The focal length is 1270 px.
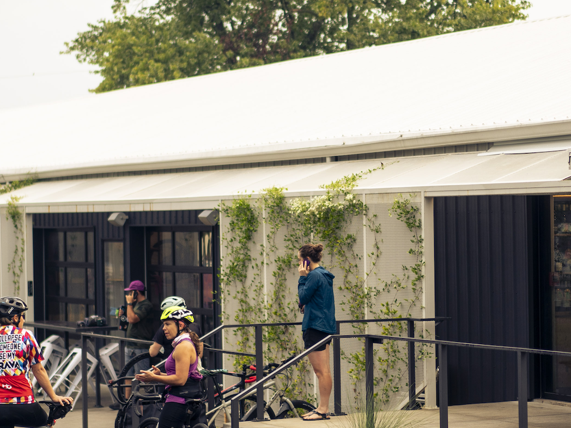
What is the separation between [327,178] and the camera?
49.5 feet

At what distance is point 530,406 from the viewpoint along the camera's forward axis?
524 inches

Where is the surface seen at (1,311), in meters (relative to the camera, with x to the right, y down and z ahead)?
(-2.12, 0.73, 9.70)

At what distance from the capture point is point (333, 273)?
46.0ft

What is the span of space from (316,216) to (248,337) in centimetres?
185

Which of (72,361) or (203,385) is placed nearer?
(203,385)

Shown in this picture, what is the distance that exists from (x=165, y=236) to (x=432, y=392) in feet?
21.1

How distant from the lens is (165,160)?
61.6 ft

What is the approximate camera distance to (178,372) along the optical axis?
10031 millimetres

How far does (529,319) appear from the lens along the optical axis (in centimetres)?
1373

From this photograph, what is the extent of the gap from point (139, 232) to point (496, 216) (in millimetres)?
6518

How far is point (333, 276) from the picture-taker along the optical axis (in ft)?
40.7

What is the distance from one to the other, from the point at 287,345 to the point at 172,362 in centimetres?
444

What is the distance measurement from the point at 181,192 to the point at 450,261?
424 centimetres

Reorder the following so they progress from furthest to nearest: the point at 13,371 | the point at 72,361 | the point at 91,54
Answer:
the point at 91,54
the point at 72,361
the point at 13,371

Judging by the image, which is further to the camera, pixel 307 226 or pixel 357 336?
pixel 307 226

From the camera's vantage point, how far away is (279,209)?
14837mm

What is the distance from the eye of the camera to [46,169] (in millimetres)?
21818

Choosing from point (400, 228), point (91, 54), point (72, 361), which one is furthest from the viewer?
point (91, 54)

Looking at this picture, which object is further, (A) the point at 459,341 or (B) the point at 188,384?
(A) the point at 459,341

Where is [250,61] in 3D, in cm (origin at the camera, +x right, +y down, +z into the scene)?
(-122, -546, 4602)

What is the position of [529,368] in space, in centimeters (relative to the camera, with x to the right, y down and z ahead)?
(274, 175, 1414)

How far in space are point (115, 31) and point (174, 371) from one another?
124 feet
